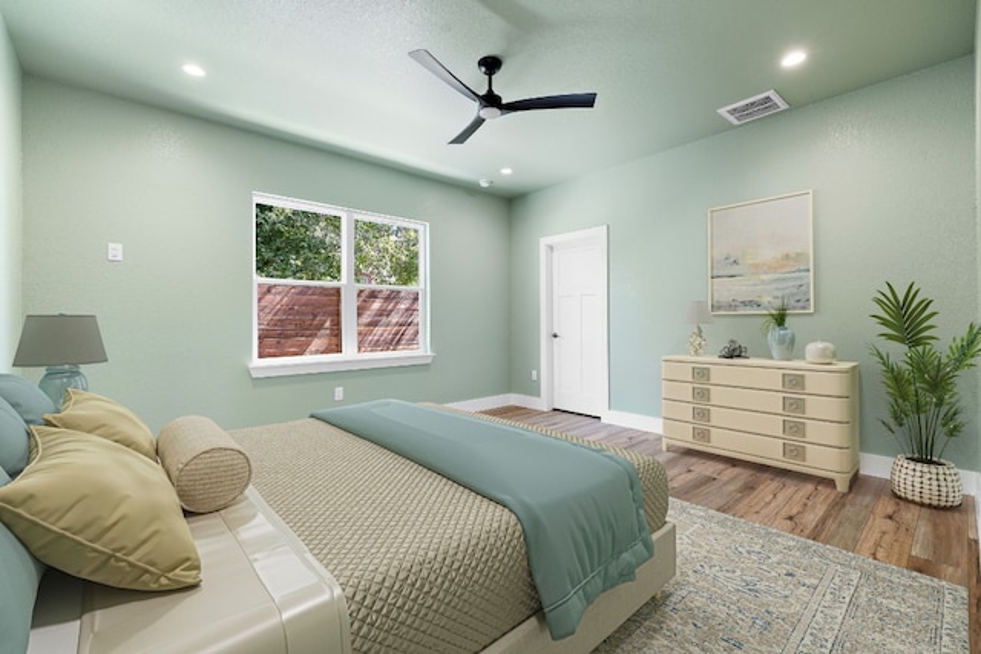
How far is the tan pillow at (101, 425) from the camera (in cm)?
132.8
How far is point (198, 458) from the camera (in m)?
1.190
